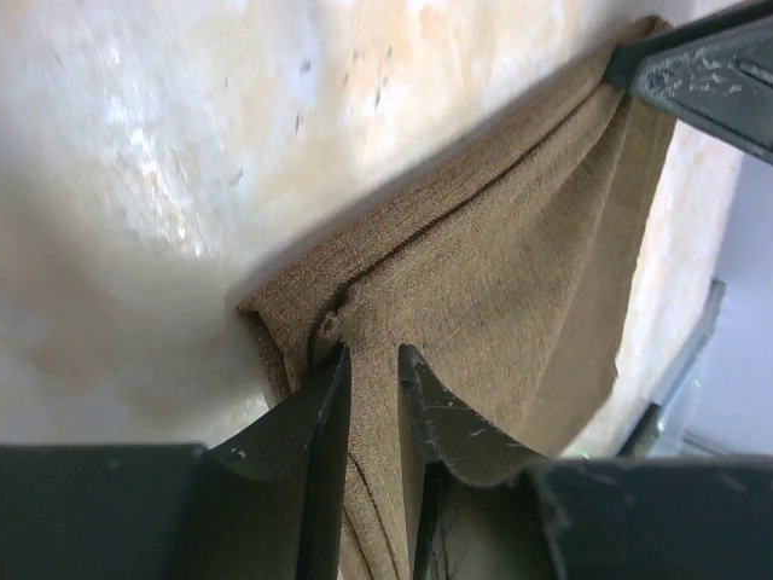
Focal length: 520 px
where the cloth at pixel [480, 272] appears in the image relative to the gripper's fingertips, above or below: above
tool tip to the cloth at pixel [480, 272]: 2.4 in
